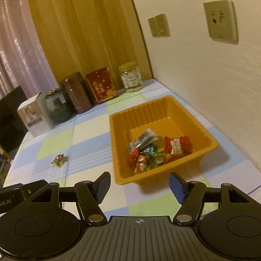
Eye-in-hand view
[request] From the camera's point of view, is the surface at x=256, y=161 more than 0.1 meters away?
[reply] Yep.
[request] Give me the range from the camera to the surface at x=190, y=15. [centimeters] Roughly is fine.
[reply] ~28 centimeters.
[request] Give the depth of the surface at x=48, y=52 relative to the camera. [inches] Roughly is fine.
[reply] ~24 inches.
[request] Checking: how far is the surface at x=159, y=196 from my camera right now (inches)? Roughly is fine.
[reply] ~11 inches.
